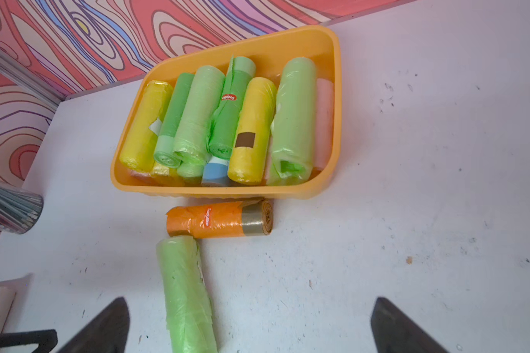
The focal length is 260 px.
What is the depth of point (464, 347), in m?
0.241
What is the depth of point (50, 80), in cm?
71.6
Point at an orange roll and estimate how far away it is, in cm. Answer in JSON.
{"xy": [232, 219], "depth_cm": 33.8}
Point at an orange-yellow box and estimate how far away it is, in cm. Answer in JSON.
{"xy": [311, 42], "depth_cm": 39.7}
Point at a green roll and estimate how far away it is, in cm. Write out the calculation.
Position in the image: (178, 254)
Edge pixels: (166, 309), (209, 302)
Apparent span = sqrt((209 - 166)**2 + (309 - 302)**2) = 44 px
Physical span ~ 5.2 cm
Depth = focal length * physical span / apparent span = 260 * 5.2 / 44 = 30.7 cm
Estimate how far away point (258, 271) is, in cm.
33.8
